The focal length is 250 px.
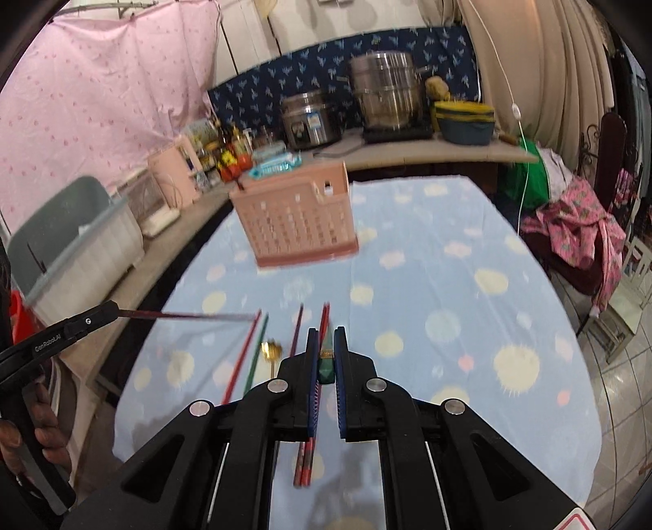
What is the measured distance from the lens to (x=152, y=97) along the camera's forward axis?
2.418 ft

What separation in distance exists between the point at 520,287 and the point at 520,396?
166 millimetres

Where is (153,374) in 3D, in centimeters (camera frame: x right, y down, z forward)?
(-28.7, 16.5, 32.0)

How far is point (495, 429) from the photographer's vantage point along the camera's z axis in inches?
6.89

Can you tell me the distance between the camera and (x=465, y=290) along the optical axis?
1.023 feet

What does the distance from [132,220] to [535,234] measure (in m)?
1.350

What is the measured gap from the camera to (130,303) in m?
0.410

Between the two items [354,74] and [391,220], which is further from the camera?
[354,74]

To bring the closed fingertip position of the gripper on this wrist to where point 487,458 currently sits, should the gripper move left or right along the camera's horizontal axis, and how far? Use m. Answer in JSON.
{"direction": "right", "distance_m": 0.043}

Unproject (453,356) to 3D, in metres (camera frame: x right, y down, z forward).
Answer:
(0.142, 0.093, 0.251)

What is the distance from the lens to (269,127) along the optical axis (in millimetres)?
1238

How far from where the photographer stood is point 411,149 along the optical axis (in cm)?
75.8

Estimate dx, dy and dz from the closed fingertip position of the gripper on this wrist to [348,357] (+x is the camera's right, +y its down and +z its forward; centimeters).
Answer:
(0.7, -0.4, -3.5)

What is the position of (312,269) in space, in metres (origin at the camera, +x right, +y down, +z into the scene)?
(-0.025, -0.007, 0.421)

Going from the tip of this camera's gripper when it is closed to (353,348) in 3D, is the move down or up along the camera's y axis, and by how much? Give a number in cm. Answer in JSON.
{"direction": "down", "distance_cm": 5.3}

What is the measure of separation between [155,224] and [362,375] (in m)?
0.846

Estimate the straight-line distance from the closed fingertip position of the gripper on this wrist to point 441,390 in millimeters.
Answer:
175

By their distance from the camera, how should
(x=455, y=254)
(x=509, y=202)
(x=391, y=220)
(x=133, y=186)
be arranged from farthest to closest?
(x=509, y=202)
(x=133, y=186)
(x=391, y=220)
(x=455, y=254)

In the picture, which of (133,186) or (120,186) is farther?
(133,186)

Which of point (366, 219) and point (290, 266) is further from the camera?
point (366, 219)

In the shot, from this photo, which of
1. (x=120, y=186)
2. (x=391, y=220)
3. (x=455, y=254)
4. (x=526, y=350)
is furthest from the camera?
(x=120, y=186)

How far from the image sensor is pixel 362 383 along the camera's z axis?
0.080 meters

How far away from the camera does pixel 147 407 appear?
27.2 cm

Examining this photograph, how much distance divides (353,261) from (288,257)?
0.370 ft

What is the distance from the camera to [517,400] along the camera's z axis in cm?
18.6

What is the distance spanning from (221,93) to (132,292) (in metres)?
1.264

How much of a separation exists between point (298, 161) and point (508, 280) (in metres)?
0.773
